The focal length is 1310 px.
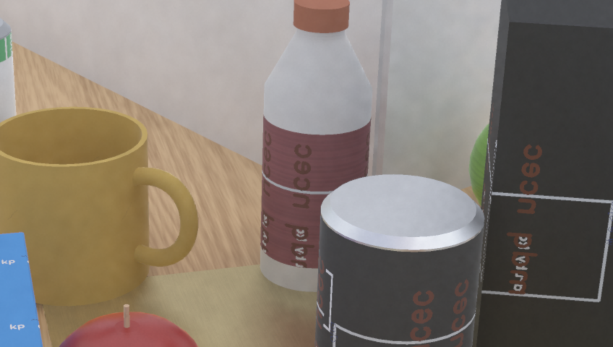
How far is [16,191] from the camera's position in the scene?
692 mm

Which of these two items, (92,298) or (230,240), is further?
(230,240)

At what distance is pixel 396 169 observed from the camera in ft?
2.709

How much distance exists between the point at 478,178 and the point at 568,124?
0.208 metres

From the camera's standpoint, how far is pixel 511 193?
610 millimetres

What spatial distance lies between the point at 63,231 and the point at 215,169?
0.700 feet

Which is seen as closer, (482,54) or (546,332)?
(546,332)

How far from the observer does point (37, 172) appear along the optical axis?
0.682m

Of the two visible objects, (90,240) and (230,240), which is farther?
(230,240)

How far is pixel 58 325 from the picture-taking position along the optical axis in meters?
0.694

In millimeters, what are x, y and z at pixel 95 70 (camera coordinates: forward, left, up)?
(1038, 167, 82)

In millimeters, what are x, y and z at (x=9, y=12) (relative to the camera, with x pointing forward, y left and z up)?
(1122, 255, 138)

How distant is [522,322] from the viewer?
2.089 feet

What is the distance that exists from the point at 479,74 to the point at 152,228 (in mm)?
235

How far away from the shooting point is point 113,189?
0.697 metres

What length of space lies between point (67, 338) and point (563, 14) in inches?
10.36

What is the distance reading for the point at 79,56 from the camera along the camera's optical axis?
1051 millimetres
